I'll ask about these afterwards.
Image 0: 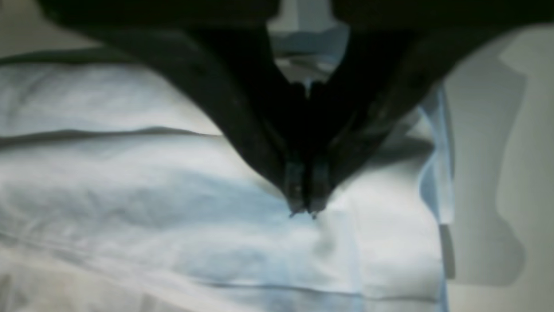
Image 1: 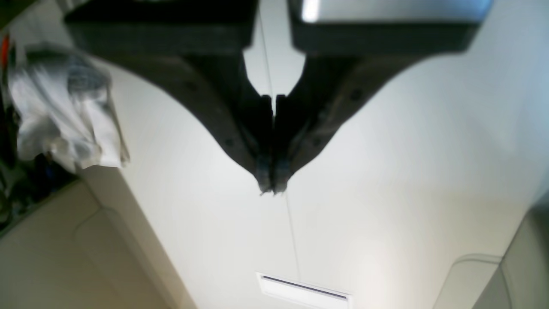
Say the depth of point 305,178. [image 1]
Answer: 0.352 metres
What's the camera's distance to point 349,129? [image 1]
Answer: 0.292 metres
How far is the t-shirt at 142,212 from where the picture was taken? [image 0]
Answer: 0.157 metres
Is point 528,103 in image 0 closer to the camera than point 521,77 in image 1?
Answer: yes
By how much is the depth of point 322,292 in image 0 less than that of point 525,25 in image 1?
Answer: 0.059 metres
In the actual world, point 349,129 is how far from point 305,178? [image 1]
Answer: 0.106 metres
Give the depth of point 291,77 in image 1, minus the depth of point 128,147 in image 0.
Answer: 0.119 metres
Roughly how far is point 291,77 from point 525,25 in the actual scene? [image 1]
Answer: 0.222 metres
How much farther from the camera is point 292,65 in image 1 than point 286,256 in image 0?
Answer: 0.127 metres
